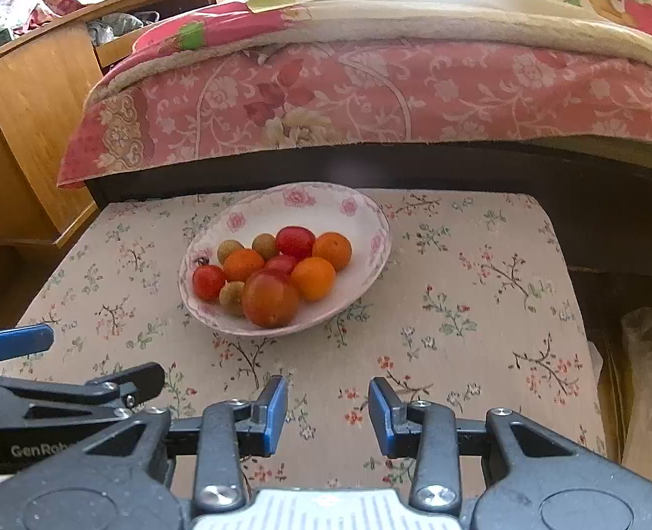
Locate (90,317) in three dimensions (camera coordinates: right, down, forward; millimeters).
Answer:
(-249, 50, 333)

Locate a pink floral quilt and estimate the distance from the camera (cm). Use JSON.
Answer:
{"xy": [373, 93], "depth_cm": 33.8}

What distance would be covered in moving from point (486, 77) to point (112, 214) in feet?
1.639

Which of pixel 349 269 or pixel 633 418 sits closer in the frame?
pixel 349 269

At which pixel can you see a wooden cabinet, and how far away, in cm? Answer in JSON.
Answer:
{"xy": [35, 118], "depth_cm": 61.9}

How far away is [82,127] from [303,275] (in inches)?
17.28

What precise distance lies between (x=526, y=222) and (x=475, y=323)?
0.131 metres

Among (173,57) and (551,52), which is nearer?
(551,52)

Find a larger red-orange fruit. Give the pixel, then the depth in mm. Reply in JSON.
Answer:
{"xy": [270, 300], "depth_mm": 251}

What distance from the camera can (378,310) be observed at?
281 millimetres

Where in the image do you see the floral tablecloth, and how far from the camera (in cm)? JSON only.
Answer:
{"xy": [473, 277], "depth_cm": 28.3}

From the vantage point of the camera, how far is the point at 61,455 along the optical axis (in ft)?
0.178

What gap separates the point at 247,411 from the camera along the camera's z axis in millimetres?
100

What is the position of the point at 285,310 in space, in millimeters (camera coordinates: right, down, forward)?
(-28, 31, 254)

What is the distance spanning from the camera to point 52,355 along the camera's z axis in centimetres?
30.2

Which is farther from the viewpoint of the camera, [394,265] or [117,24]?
[117,24]

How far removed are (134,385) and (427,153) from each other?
32.6 centimetres

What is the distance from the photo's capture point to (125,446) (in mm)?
71

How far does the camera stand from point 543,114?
292mm

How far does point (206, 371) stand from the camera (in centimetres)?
26.8

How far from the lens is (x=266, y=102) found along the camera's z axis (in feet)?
1.213
